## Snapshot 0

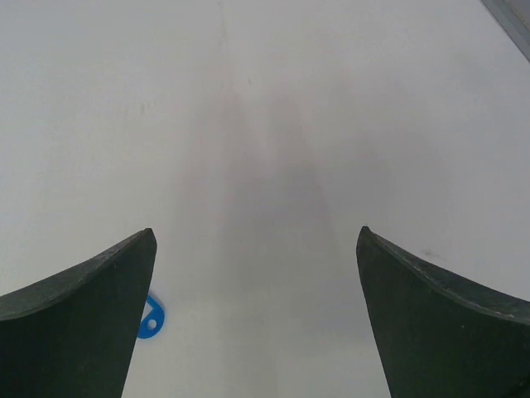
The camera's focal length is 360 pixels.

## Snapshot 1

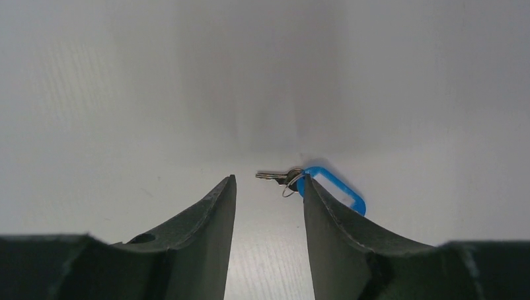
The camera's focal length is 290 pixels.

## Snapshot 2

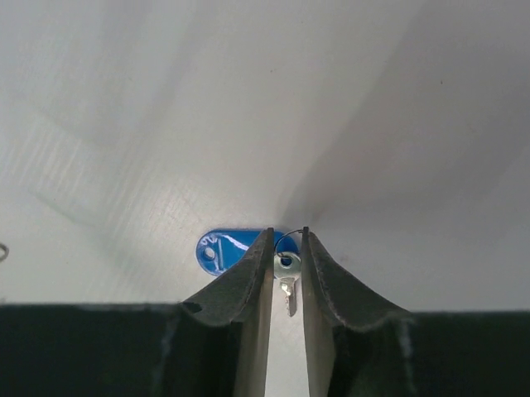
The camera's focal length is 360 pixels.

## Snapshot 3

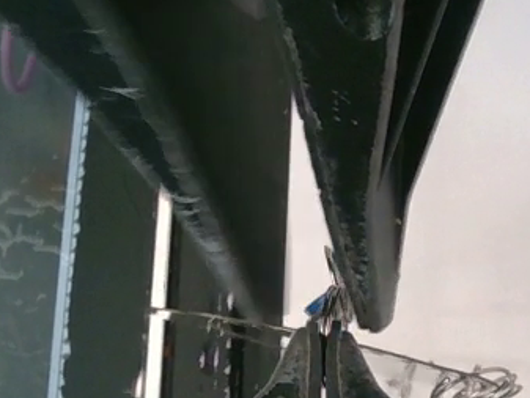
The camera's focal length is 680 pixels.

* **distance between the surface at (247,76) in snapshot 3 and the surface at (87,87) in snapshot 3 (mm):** 40
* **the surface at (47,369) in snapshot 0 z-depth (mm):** 73
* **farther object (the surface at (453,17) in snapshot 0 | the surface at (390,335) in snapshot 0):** surface at (453,17) in snapshot 0
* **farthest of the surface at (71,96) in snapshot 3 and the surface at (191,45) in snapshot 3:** surface at (71,96) in snapshot 3
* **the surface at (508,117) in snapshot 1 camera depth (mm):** 166
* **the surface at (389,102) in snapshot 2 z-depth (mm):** 143
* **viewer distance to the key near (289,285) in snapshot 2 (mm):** 165
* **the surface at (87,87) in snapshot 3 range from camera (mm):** 114
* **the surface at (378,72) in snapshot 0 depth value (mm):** 291
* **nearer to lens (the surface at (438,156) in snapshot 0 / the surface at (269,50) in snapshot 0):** surface at (438,156) in snapshot 0
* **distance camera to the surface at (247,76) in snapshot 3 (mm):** 145
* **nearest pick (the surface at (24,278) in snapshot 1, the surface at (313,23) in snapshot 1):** surface at (24,278) in snapshot 1
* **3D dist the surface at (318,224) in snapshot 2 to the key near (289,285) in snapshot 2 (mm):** 32
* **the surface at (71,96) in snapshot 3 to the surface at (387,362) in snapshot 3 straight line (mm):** 310
